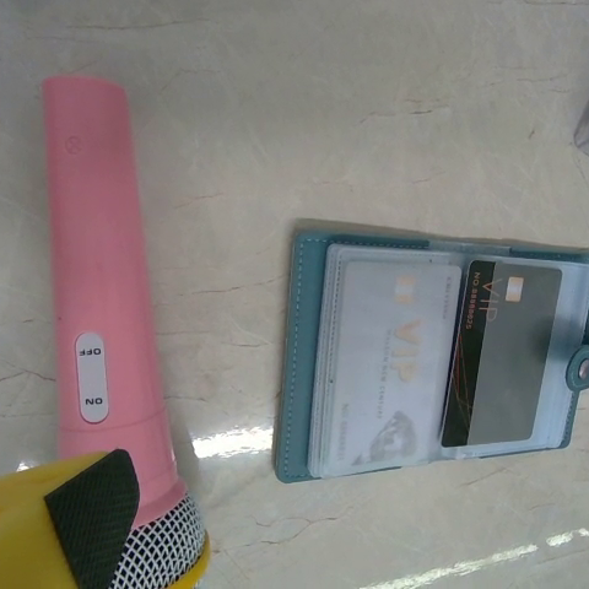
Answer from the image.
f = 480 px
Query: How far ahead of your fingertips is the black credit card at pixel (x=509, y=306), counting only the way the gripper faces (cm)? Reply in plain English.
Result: The axial distance from the jaws to the black credit card at pixel (x=509, y=306) is 12.5 centimeters.
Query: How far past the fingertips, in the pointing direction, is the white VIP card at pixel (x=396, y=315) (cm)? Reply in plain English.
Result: The gripper's remaining advance to be level with the white VIP card at pixel (x=396, y=315) is 10.5 centimeters.
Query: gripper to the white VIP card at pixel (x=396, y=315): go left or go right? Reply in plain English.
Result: The white VIP card at pixel (x=396, y=315) is positioned to the gripper's right.
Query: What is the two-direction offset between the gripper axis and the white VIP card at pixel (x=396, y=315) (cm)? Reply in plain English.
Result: To line the gripper up with the white VIP card at pixel (x=396, y=315) in its own frame, it should move 1.2 centimeters to the right and 2.1 centimeters down.
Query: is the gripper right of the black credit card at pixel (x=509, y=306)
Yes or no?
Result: No.
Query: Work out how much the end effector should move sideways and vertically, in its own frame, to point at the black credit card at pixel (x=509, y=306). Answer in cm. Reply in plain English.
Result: Aligning the claw with the black credit card at pixel (x=509, y=306) in gripper coordinates takes 6.4 centimeters to the right and 2.7 centimeters down.
